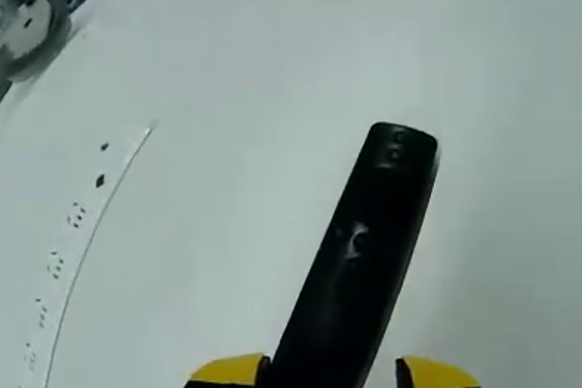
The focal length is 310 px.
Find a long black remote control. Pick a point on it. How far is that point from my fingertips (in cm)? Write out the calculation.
Where the fingertips would meet: at (329, 321), depth ≈ 12.4 cm
Long black remote control: at (344, 305), depth ≈ 12.8 cm
Forward = object depth − fingertip depth = 12.8 − 12.4 = 0.4 cm
Right of the fingertips ≈ 0.6 cm
Down from the fingertips ≈ -0.6 cm
Distance = √(forward² + right² + down²) = √(0.4² + 0.6² + (-0.6)²) = 0.9 cm
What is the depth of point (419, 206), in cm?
15.2
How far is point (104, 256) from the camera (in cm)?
16.8
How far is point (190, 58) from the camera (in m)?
0.238
